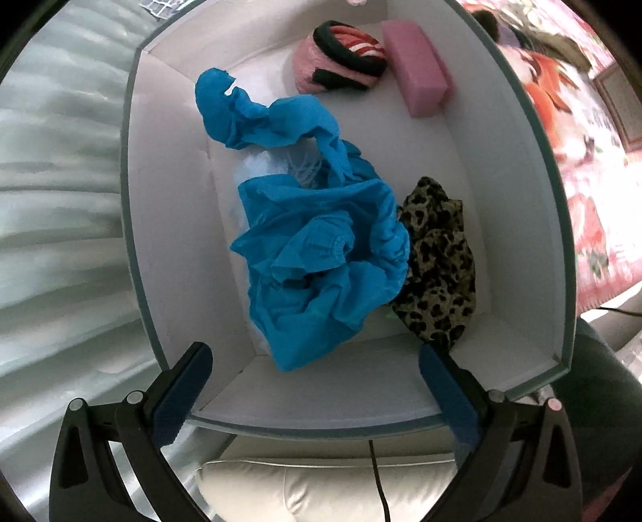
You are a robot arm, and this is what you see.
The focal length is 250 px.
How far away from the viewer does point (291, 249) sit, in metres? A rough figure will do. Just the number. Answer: 0.12
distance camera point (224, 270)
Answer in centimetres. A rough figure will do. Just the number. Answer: 18
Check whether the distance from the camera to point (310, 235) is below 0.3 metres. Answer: Yes
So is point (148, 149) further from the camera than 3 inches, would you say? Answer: Yes
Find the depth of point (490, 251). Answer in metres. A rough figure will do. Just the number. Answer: 0.14
